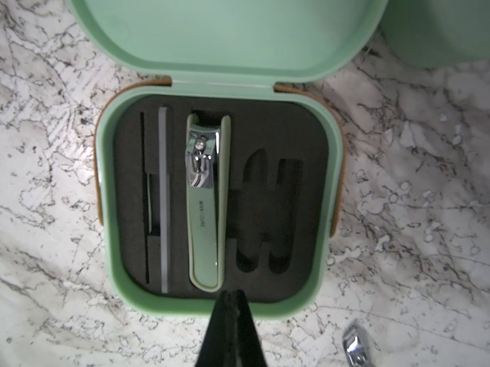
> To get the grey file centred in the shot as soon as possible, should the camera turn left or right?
Left.
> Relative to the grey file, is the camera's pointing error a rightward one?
Yes.
